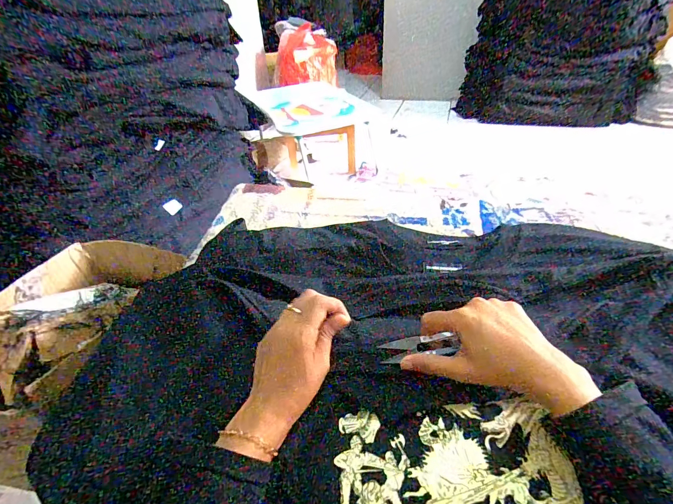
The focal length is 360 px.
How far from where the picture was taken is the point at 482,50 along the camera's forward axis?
1.812 m

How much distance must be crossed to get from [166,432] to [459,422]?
0.273 metres

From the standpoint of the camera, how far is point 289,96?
1560 millimetres

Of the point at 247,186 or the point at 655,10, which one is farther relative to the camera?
the point at 655,10

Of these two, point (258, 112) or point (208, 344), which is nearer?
point (208, 344)

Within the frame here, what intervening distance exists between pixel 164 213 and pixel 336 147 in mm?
1004

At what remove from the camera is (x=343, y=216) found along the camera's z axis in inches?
22.20

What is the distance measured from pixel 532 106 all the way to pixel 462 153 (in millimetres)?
687

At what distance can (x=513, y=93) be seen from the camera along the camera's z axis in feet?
6.060

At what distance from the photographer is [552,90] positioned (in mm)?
1754

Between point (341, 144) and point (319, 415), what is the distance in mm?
1503

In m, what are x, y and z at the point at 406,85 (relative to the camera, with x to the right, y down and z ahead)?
(0.431, -1.031, 2.206)

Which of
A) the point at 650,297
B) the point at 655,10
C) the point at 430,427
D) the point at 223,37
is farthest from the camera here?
the point at 655,10

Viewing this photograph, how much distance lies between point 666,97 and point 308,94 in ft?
4.995

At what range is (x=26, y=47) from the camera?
23.53 inches

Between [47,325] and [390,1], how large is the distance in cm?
218.1

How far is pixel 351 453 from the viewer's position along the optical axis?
1.060 feet

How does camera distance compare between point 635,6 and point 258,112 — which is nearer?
point 258,112

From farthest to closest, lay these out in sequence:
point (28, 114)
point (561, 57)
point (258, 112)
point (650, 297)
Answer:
point (561, 57), point (258, 112), point (28, 114), point (650, 297)

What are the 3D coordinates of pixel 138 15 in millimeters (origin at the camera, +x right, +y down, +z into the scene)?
(-422, -505, 761)

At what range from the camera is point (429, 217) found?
0.543 m

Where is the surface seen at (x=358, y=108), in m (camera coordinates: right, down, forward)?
(0.086, -0.553, 1.370)

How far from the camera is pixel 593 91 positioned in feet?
5.446
